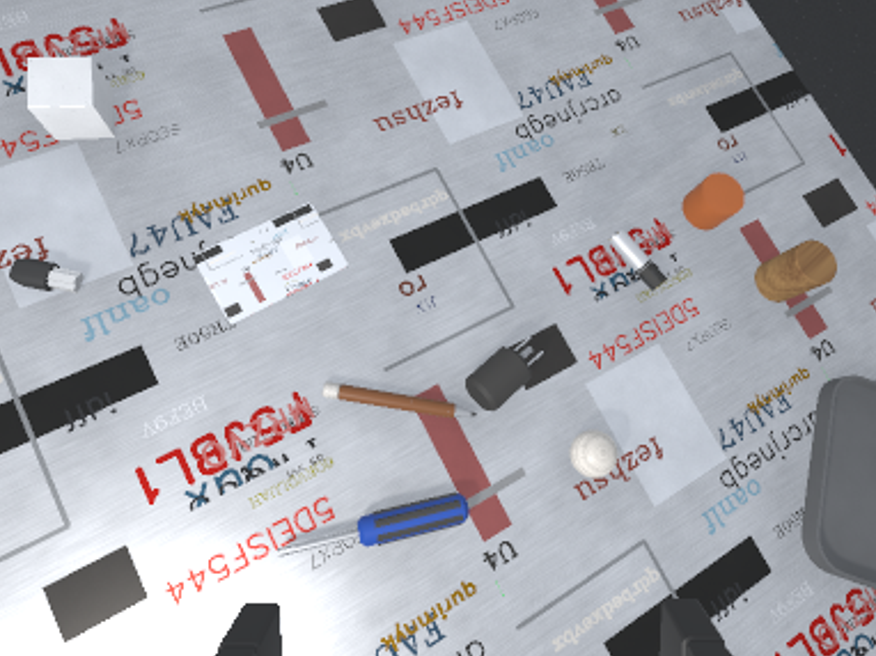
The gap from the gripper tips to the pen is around 9.1 in.
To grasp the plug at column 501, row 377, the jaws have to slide right.
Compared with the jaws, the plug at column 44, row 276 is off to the left.
